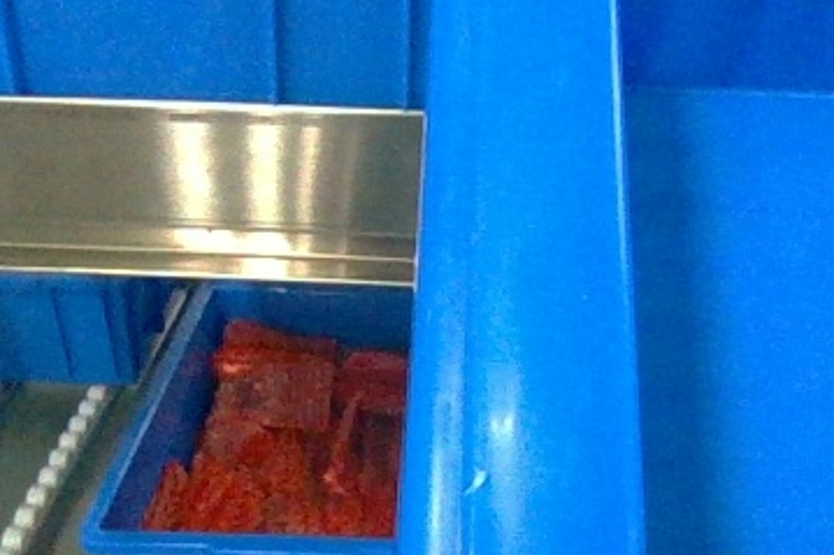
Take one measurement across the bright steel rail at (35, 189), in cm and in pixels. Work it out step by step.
True size ≈ 9.2 cm
Opposite edges: (32, 271), (39, 97)
Size in pixels = √((39 - 32)² + (271 - 97)²) = 174 px
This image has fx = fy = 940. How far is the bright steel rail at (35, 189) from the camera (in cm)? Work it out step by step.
Distance from the camera = focal length × true size / size in pixels = 940 × 9.2 / 174 = 49.7 cm
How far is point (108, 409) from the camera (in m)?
1.148
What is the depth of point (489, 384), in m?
0.082
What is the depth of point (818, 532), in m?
0.245
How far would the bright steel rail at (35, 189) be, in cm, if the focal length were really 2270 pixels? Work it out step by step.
Distance from the camera = focal length × true size / size in pixels = 2270 × 9.2 / 174 = 120.0 cm
